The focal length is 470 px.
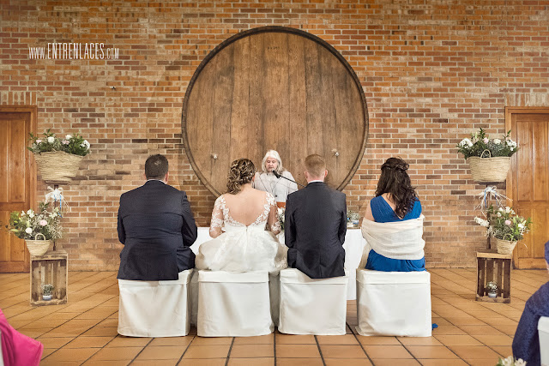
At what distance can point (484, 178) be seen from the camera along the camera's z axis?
12.3 feet

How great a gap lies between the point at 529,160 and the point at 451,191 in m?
1.00

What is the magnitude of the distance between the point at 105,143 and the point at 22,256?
1.50 metres

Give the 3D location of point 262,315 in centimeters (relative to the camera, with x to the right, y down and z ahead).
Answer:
(-7, 78, 274)

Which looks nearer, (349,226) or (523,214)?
(349,226)

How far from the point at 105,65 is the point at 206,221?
1.93 m

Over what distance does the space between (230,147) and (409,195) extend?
6.96 feet

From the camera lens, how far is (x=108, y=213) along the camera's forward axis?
4.84 meters

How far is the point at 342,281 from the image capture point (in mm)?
2727

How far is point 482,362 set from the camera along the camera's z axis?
227 centimetres

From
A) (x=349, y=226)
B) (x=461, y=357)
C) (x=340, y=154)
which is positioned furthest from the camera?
(x=340, y=154)

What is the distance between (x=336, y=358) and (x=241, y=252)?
811 millimetres

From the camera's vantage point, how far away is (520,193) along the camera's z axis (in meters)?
5.11

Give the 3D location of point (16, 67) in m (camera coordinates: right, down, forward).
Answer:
(-2.67, -1.20, 4.84)

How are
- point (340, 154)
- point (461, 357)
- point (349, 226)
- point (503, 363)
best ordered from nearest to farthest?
1. point (503, 363)
2. point (461, 357)
3. point (349, 226)
4. point (340, 154)

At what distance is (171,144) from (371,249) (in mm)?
2696

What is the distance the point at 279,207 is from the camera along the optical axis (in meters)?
3.58

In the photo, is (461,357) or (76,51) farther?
(76,51)

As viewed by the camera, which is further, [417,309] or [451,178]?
[451,178]

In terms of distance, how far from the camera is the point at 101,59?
4.84 metres

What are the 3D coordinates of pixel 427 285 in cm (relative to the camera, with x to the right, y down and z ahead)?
(89, 60, 270)

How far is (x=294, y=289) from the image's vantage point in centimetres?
275

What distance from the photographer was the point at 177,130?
4840mm
